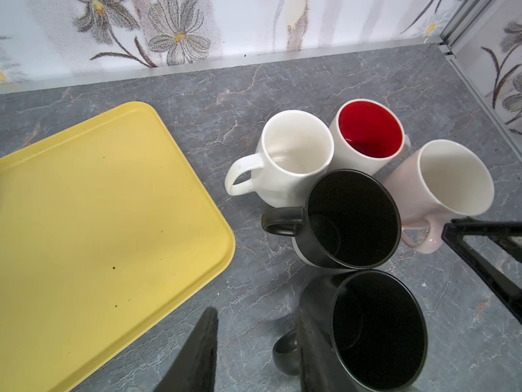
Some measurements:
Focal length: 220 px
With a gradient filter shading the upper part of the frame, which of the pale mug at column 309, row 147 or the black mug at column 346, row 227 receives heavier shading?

the pale mug

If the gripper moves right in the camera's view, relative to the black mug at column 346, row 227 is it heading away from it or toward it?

toward it

